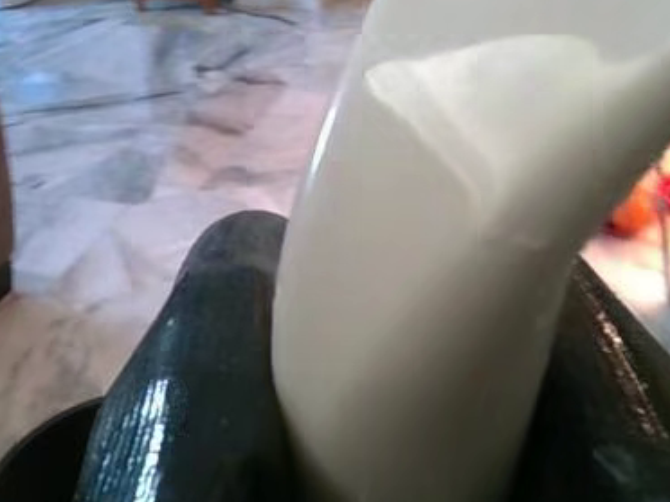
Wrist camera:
depth to the point at (591, 121) (centimeters): 7
distance from the point at (301, 391) to the point at (613, 117) (centimeters): 4
camera depth of the point at (607, 116) (centimeters): 7
the point at (613, 117) z distance from camera (centimeters): 7
viewer distance to the point at (301, 391) (centimeters): 6
